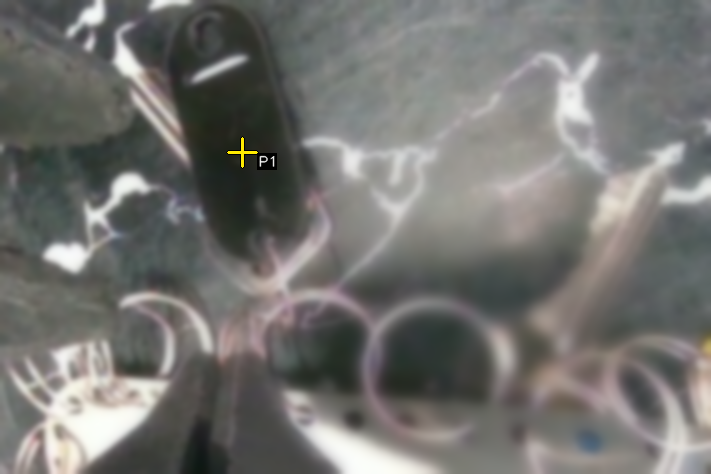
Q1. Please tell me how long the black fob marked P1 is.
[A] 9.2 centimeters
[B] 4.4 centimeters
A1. [B]

